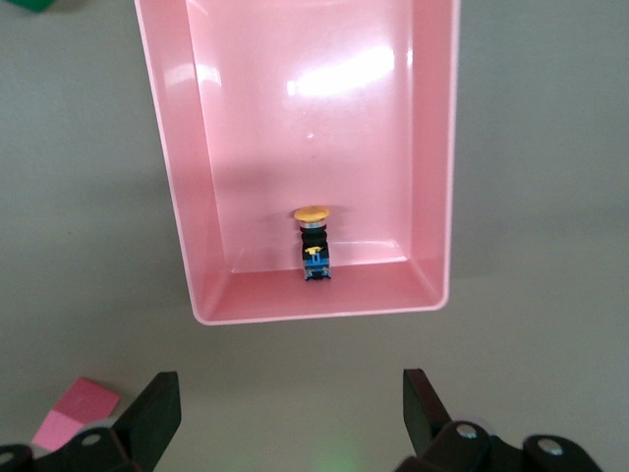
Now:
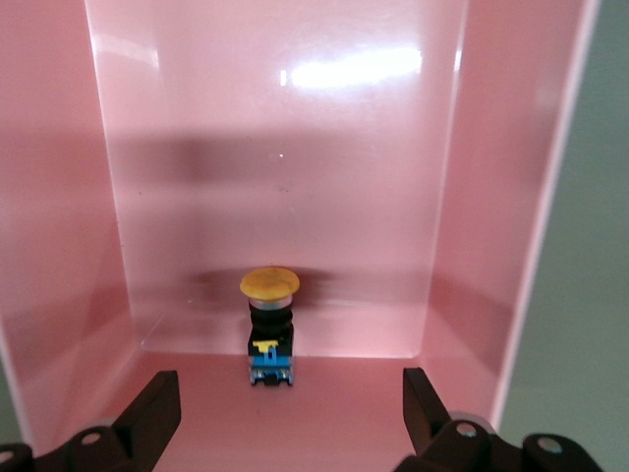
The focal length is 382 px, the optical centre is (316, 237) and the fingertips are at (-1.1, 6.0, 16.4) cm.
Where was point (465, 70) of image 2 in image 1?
[414, 68]
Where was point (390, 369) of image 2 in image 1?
[391, 267]
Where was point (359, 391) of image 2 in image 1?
[372, 279]
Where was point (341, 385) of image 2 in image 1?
[361, 277]
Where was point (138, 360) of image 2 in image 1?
[230, 277]
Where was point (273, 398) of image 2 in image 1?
[320, 285]
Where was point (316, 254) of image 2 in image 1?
[338, 196]
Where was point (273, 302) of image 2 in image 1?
[315, 223]
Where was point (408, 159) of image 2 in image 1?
[388, 131]
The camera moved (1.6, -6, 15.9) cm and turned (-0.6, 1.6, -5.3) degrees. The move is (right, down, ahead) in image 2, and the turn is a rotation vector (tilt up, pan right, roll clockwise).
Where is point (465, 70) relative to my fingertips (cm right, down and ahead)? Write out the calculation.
Match in image 1: (414, 68)
Lens distortion: small
With the camera's turn undone = (414, 68) rotated by (0.6, -1.6, 5.3) degrees = (418, 74)
Parallax in x = 418 - 465 = -47 px
Pixels from centre = 418 - 316 = 102 px
Depth = (focal length * move right - pixels from centre * move ahead) / parallax = (382 * 1.6 - 102 * 15.9) / (-47) = (611.2 - 1621.8) / (-47) = -1010.6 / (-47) = 21.5 cm
Right of the camera ~ 8.5 cm
Down from the camera ~ -9.5 cm
Offset = (right, down, depth) - fingertips = (8.5, -9.5, 21.5) - (-1.1, 6.0, 16.4) = (9.6, -15.5, 5.1) cm
Between the fingers? no
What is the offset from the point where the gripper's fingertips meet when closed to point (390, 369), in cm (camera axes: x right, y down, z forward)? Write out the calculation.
Match in image 1: (391, 267)
Lens distortion: small
With the camera's turn undone = (391, 267) rotated by (0.6, -1.6, 5.3) degrees = (377, 269)
Parallax in y = 269 - 369 = -100 px
Pixels from centre = 269 - 237 = 32 px
Depth = (focal length * move down - pixels from centre * move ahead) / parallax = (382 * (-6) - 32 * 15.9) / (-100) = (-2292 - 508.8) / (-100) = -2800.8 / (-100) = 28.0 cm
Right of the camera = (x - centre x) * depth / focal length = (390 - 316) * 28.0 / 382 = 5.4 cm
Down from the camera = (y - centre y) * depth / focal length = (369 - 237) * 28.0 / 382 = 9.7 cm
Offset = (right, down, depth) - fingertips = (5.4, 9.7, 28.0) - (-1.1, 6.0, 16.4) = (6.5, 3.7, 11.6) cm
Between the fingers? no
